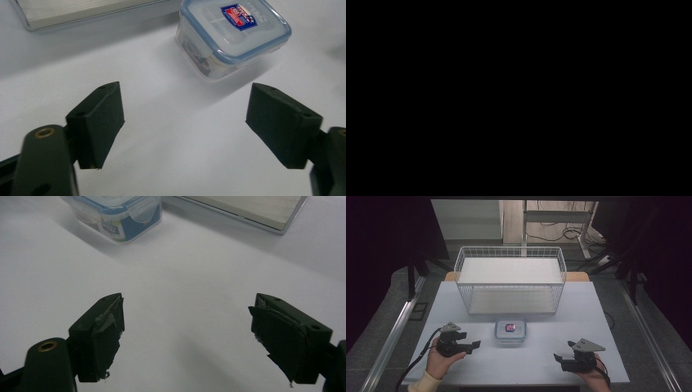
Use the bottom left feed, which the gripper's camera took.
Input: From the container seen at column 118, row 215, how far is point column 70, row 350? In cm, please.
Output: about 15.8 centimeters
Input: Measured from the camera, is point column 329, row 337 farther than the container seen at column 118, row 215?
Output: no
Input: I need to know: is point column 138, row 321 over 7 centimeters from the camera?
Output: yes
